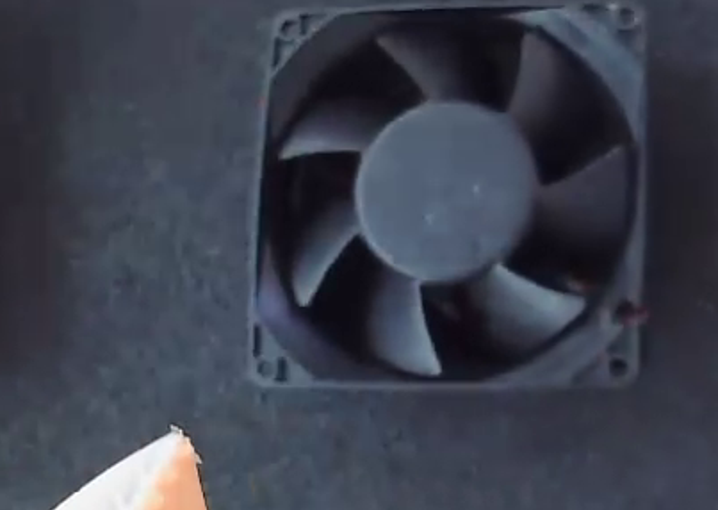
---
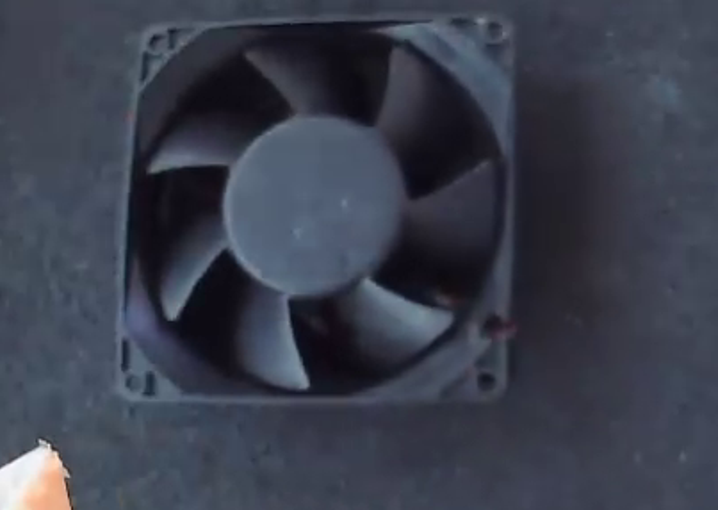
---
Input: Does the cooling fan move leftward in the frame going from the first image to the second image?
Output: yes
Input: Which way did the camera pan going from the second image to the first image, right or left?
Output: left
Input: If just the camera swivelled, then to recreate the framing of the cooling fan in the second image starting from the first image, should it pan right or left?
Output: right
